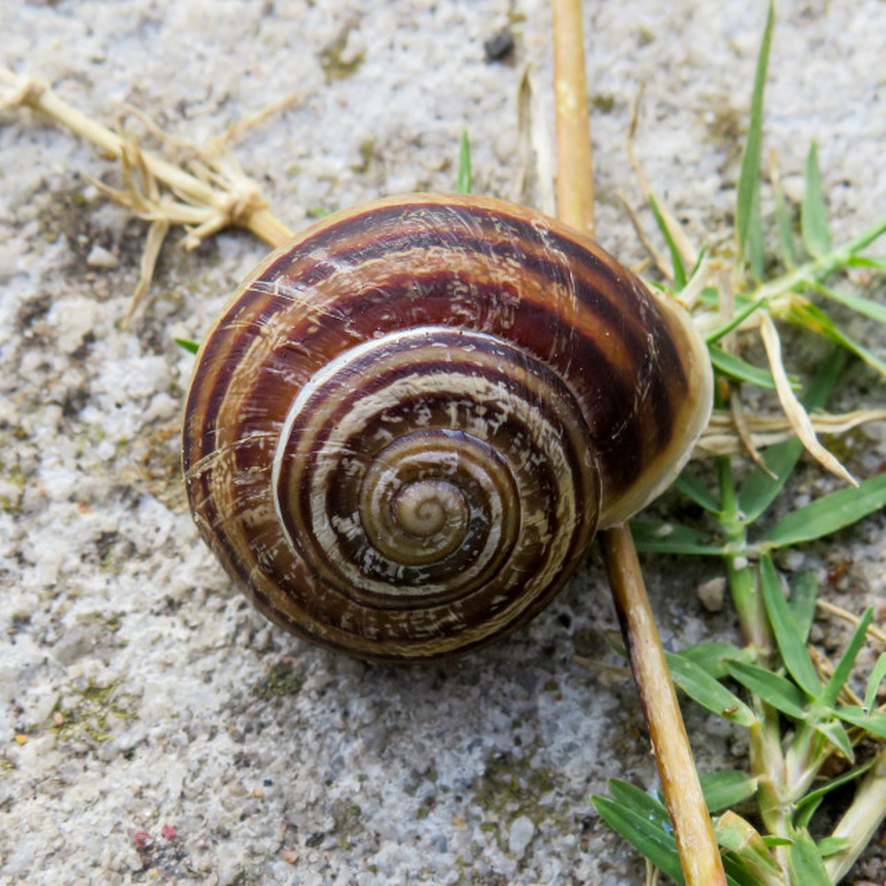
Set the gripper width for the snail shell: how wide is it? Answer: 1.1 inches
How long is the green grass blade at pixel (x=788, y=449) physically? Answer: 0.5 inches
